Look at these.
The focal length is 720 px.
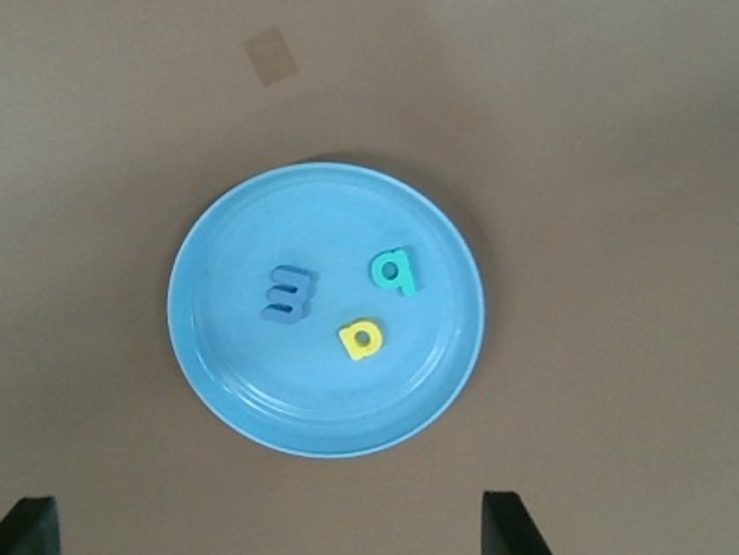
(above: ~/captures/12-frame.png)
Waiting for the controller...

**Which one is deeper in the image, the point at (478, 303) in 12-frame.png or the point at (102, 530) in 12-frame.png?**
point at (102, 530) in 12-frame.png

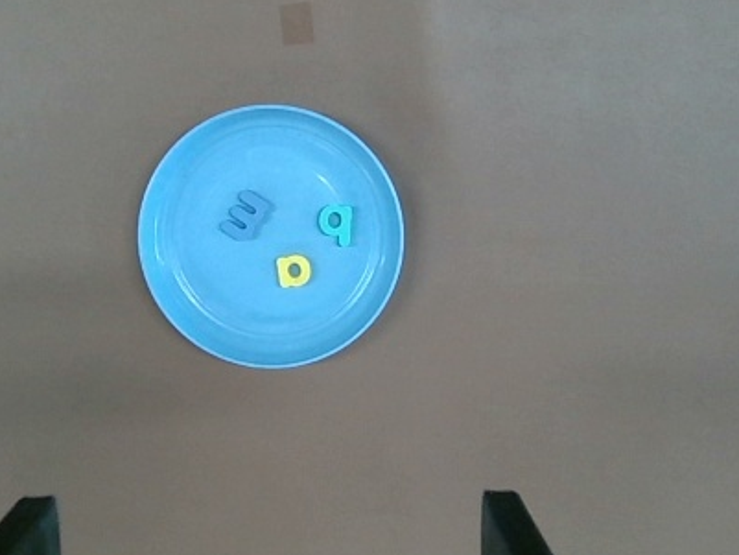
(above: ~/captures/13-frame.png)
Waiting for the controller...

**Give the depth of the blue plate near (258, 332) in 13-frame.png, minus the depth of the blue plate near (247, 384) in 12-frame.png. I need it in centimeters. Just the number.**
7.6

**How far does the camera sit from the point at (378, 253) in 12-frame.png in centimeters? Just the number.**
45.5

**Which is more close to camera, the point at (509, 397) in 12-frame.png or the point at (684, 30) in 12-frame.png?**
point at (684, 30) in 12-frame.png

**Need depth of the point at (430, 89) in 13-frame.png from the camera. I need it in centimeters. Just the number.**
54.0

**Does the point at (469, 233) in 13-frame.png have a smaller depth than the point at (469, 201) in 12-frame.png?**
no

